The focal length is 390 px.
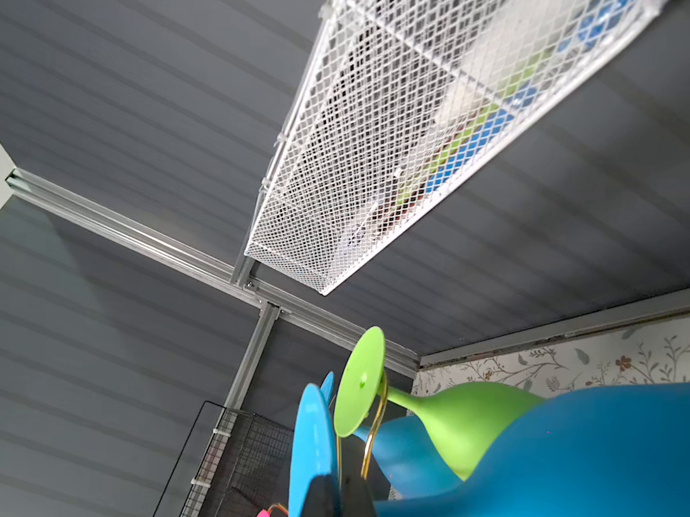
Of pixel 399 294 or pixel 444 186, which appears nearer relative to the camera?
pixel 444 186

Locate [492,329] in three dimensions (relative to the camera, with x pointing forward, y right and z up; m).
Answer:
(0.714, 0.270, -0.123)

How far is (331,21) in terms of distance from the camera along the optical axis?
18.1 centimetres

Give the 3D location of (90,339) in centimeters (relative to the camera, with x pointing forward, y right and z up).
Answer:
(74.7, -49.7, -14.9)

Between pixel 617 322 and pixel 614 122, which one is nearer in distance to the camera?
pixel 614 122

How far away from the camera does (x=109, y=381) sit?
73.6 centimetres

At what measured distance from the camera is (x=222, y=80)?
0.41 meters

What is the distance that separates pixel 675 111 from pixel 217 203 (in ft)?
1.88

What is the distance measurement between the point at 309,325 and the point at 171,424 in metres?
0.34

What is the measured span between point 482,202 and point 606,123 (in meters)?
0.14

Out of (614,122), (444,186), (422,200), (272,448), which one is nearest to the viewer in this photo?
(444,186)

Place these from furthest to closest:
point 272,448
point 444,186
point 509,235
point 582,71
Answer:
point 272,448 → point 509,235 → point 444,186 → point 582,71

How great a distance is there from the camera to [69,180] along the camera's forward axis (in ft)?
2.44

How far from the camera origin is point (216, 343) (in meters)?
0.83

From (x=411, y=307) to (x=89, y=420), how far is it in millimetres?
631

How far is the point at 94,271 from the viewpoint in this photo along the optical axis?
78.9 centimetres

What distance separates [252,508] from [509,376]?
0.48 m

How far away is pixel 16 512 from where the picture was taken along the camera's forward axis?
62.6 cm

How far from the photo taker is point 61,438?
0.68m

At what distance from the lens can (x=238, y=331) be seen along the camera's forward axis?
857 mm

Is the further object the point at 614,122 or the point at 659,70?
the point at 614,122

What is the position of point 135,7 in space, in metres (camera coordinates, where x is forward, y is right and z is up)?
(0.370, -0.195, 0.218)

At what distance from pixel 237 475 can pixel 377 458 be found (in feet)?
1.68
